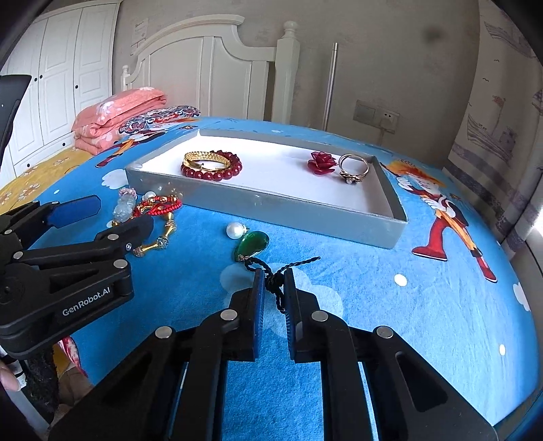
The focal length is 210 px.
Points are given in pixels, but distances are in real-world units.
The straight-line distance between the spot at [394, 320] and the spot at [312, 343] is 9.3 cm.
The straight-line distance between the spot at [310, 280] and the spot at [164, 224] is 13.6 cm.
The straight-line distance between the spot at [212, 208] and the spot at [441, 241] is 26.1 cm.
